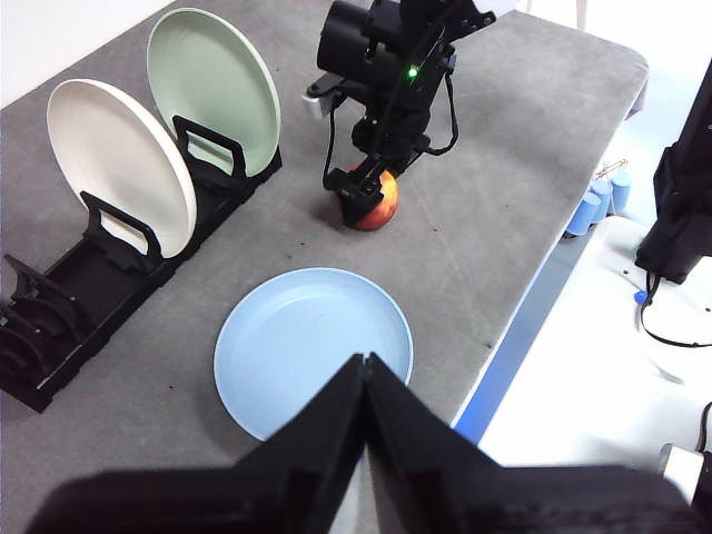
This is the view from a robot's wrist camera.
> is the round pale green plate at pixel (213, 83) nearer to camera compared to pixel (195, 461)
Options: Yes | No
No
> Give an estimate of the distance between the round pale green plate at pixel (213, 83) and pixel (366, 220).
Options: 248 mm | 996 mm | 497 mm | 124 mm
248 mm
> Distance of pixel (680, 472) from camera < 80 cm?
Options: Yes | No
Yes
